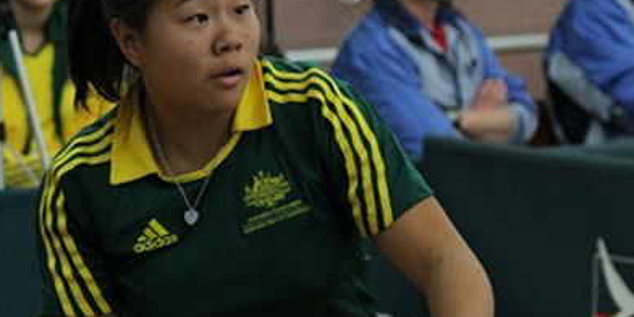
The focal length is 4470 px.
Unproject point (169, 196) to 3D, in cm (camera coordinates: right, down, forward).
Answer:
(-22, 6, 662)

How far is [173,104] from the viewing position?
6684 mm

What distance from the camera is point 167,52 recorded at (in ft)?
21.1

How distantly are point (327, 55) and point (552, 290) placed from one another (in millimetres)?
4873

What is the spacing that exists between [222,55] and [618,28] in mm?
8730

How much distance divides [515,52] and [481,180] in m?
5.43

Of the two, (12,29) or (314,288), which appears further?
(12,29)

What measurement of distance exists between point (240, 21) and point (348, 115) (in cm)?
28

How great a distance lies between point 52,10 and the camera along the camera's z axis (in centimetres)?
1464

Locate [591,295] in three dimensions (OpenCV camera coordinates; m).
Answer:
(0.73, 0.36, 11.84)

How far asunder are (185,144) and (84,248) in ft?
0.72

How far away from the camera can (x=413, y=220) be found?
21.8 feet

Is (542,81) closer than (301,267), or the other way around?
(301,267)

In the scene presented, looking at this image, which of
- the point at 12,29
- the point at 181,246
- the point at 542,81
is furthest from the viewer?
the point at 542,81

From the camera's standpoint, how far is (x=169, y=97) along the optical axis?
6645 millimetres

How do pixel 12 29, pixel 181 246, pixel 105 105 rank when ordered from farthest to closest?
1. pixel 12 29
2. pixel 105 105
3. pixel 181 246

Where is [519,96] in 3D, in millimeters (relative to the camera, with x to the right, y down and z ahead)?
(671, -206, 14771)

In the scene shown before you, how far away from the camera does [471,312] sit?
6.55 m

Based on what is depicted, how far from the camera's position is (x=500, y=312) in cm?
1227

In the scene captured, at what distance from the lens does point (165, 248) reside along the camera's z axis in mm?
6576

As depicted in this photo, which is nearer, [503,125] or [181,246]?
[181,246]

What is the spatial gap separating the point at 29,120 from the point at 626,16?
7.29 ft

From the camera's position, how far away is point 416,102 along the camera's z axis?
1382 cm
